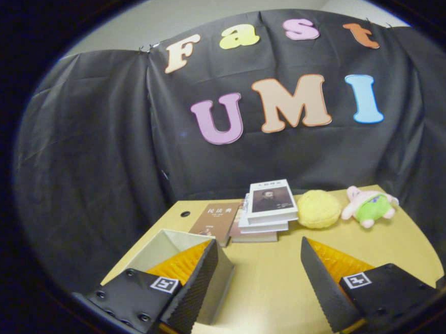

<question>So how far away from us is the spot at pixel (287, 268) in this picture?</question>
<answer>From the viewpoint of this photo, the spot at pixel (287, 268) is 32.5 centimetres away.</answer>
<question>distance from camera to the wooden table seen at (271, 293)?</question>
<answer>The wooden table seen at (271, 293) sits 26.4 centimetres from the camera.</answer>
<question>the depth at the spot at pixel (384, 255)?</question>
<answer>The distance between the camera and the spot at pixel (384, 255) comes out to 20.9 centimetres.</answer>
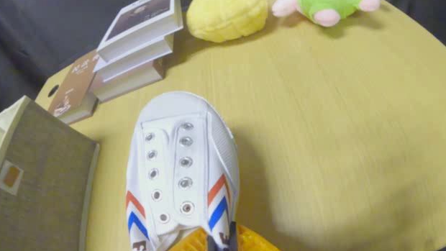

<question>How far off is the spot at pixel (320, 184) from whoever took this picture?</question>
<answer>From where the picture was taken, the spot at pixel (320, 184) is about 21.2 centimetres away.</answer>
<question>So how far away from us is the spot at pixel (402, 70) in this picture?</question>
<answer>The spot at pixel (402, 70) is at a depth of 24.2 centimetres.</answer>
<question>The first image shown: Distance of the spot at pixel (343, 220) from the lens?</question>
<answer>The spot at pixel (343, 220) lies at roughly 40.4 centimetres from the camera.</answer>
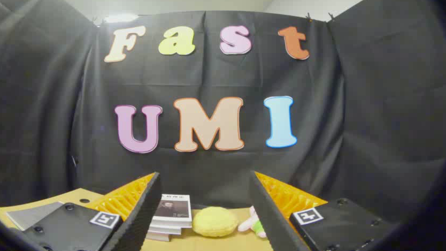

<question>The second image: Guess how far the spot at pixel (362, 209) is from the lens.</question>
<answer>Along the camera's viewing axis, the spot at pixel (362, 209) is 18.3 centimetres out.</answer>
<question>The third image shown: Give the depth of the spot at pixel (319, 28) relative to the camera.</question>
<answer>The distance between the camera and the spot at pixel (319, 28) comes out to 87.2 centimetres.</answer>
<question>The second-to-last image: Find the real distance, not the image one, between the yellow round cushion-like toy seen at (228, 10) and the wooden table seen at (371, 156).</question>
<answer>The vector from the yellow round cushion-like toy seen at (228, 10) to the wooden table seen at (371, 156) has a length of 31.4 centimetres.</answer>
